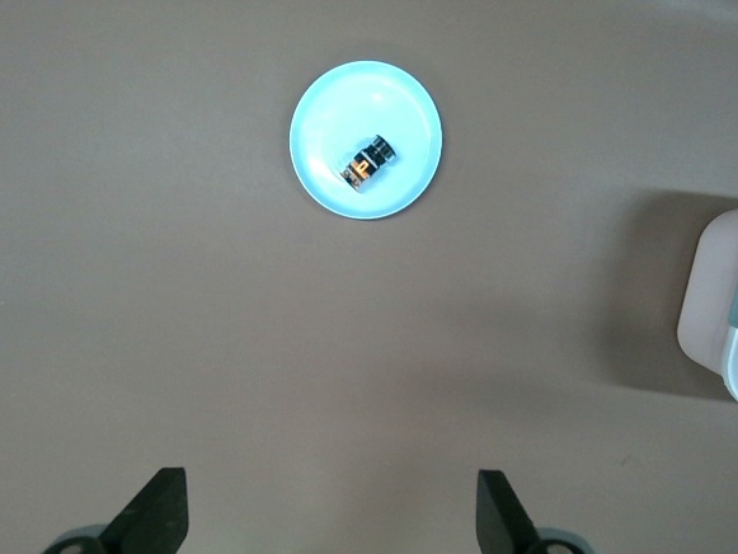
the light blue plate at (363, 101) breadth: 185 millimeters.
